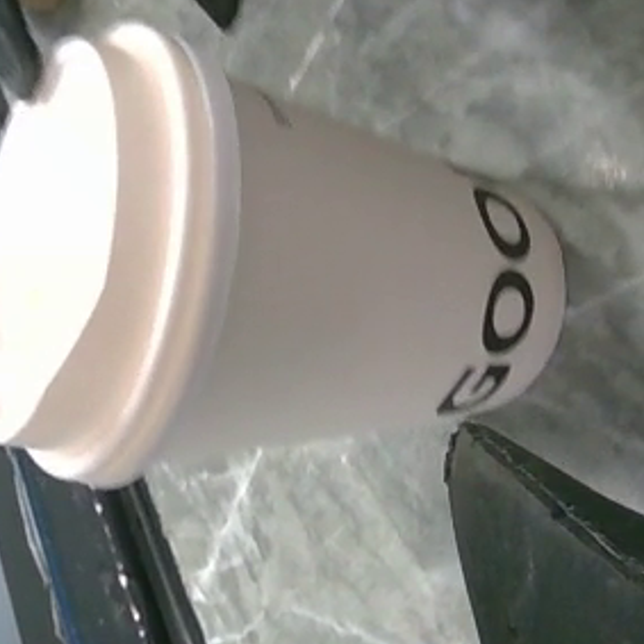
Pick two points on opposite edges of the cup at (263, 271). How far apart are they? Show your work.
Real size ≈ 7.3 cm
Endpoints: (179, 461), (332, 120)
Size in pixels = √((332 - 179)² + (461 - 120)²) = 374 px
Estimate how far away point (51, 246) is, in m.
0.16
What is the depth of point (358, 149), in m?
0.18
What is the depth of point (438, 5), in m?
0.25
